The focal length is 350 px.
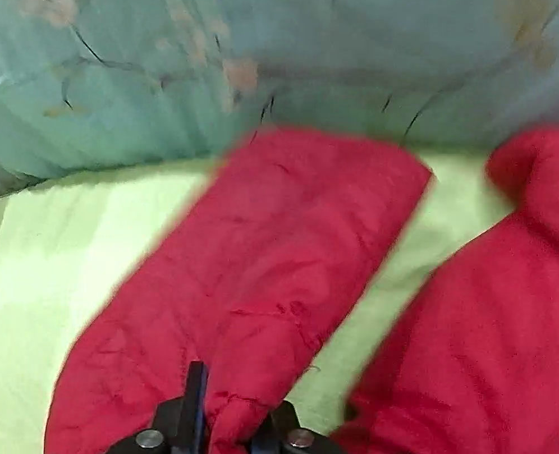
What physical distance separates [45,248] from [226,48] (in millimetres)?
198

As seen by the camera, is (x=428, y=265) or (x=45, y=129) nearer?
(x=428, y=265)

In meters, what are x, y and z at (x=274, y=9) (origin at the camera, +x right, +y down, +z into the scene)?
(0.003, -0.128, 0.174)

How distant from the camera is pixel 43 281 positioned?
20.9 centimetres

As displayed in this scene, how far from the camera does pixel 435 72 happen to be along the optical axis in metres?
0.190

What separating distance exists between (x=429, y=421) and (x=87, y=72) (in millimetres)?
287

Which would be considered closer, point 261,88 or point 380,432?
point 380,432

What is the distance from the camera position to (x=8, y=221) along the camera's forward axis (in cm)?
24.9

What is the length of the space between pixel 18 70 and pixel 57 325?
8.04 inches

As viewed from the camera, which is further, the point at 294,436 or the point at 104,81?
the point at 104,81

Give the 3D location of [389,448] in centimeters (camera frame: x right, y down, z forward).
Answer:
(4.3, 7.7, 10.2)

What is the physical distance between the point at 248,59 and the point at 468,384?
0.687 ft

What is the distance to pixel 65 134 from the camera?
253mm

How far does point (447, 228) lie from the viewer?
194 millimetres

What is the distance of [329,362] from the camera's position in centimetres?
16.3

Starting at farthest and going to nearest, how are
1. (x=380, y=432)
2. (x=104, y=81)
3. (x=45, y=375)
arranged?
1. (x=104, y=81)
2. (x=45, y=375)
3. (x=380, y=432)

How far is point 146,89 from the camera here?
0.732ft

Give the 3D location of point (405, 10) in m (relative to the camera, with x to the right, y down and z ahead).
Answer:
(0.077, -0.127, 0.163)

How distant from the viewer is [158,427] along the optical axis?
7.4 cm

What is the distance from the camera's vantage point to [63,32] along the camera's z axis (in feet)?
0.589

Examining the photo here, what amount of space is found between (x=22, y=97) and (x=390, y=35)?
278 millimetres

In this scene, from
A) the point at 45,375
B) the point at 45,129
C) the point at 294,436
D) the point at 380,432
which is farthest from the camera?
the point at 45,129

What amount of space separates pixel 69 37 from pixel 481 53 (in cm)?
26.7
